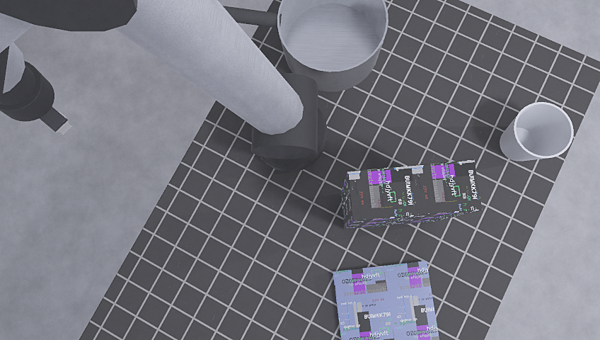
[request] Under 190 cm from the camera, the pot at x=326, y=37? (yes/no)
[reply] yes
[request] Compute the depth of the cup at x=537, y=133 in camera coordinates. [cm]
[reply] 72.5 cm
[request] closer to camera: the box at x=410, y=194 or the spot at pixel x=516, y=301?
[reply] the box at x=410, y=194
[request] Taking 30 cm as the threshold, is the spot at pixel x=318, y=66 beyond it from the camera? (yes/no)
[reply] yes
[request] Check if the spot at pixel x=525, y=54 is closer to camera than the spot at pixel x=32, y=180. (yes/no)
[reply] yes
[request] Looking at this photo, what's the depth of the spot at pixel x=498, y=168? [cm]
[reply] 73.4 cm
[request] How far does the camera sit from the spot at pixel x=472, y=246? [cm]
[reply] 71.5 cm
[request] Please tell me the depth of the spot at pixel x=163, y=248 as seen from the camera. [cm]
[reply] 74.0 cm
